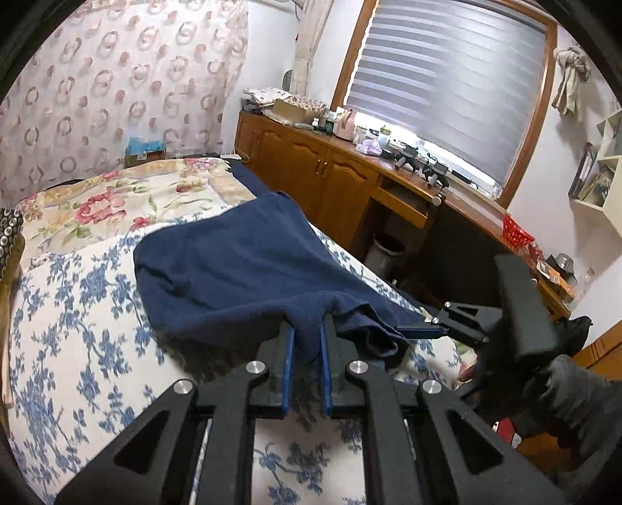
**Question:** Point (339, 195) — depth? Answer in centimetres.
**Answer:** 139.6 cm

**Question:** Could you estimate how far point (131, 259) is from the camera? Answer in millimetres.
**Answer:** 259 mm

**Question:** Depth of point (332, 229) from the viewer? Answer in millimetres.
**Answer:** 1518 mm

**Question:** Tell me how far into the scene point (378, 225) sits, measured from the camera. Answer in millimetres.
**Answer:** 1502 mm

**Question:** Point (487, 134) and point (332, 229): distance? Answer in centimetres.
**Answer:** 121.4 cm

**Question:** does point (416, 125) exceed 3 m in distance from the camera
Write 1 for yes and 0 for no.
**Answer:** 0

